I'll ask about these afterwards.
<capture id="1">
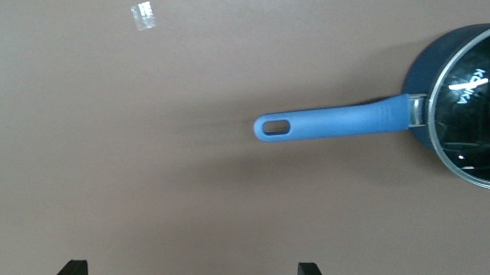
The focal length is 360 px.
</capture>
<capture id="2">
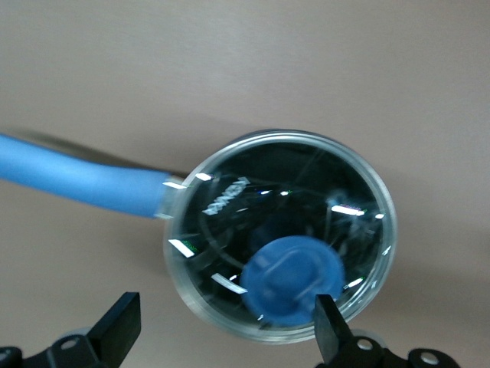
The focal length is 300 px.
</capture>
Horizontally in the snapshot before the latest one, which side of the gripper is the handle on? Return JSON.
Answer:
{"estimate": "right"}
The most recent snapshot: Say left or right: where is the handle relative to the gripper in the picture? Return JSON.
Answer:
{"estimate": "left"}
